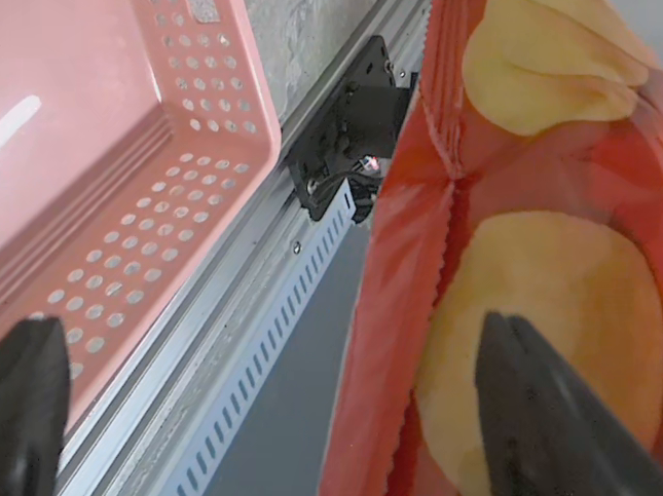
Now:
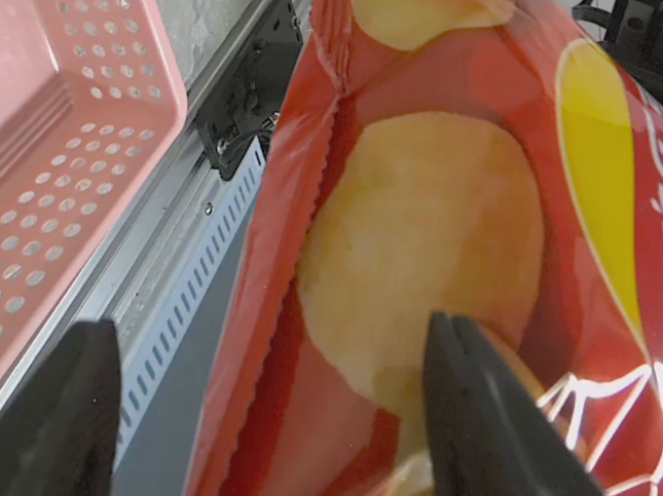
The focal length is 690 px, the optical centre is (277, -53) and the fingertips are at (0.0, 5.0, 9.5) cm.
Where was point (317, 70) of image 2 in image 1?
[425, 143]
